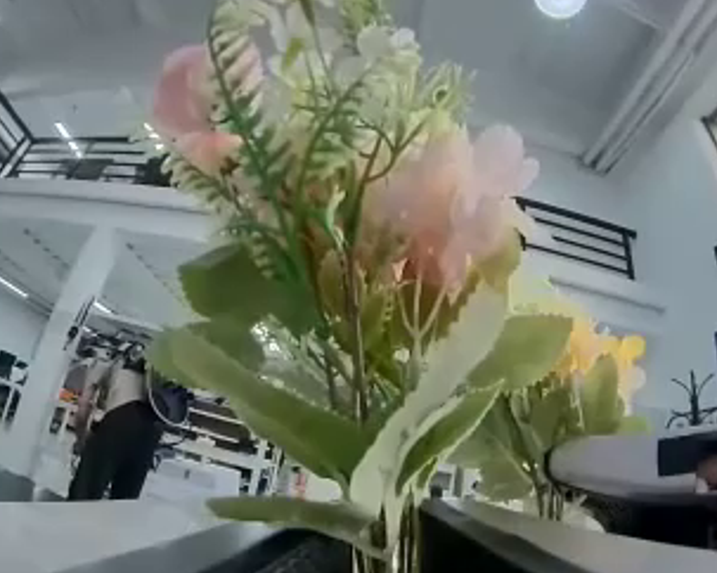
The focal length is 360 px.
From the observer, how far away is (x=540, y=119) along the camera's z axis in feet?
12.567

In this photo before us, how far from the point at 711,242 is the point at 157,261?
200.42 inches

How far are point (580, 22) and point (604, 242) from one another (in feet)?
8.148

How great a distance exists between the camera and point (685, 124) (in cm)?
251.4

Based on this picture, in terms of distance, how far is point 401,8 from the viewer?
3708 millimetres

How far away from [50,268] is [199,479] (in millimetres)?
4046

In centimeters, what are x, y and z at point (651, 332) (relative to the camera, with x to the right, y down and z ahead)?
(250.4, 34.8, 248.8)

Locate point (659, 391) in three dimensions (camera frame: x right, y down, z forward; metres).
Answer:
(2.500, 0.834, 2.325)

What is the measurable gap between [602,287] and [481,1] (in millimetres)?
3352

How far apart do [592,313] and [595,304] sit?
0.095 m

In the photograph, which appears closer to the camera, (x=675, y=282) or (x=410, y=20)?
(x=675, y=282)

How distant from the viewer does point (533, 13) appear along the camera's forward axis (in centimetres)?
322.0

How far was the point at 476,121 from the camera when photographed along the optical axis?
3.800m

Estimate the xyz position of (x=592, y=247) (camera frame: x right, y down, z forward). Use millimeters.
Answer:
(2264, -420, 3083)

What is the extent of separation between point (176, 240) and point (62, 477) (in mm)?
2097

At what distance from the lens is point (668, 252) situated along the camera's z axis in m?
2.576

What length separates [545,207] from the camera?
10.530 feet

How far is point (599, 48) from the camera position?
321.7cm

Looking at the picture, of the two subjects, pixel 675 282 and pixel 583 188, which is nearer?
pixel 675 282

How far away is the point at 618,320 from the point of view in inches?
99.74
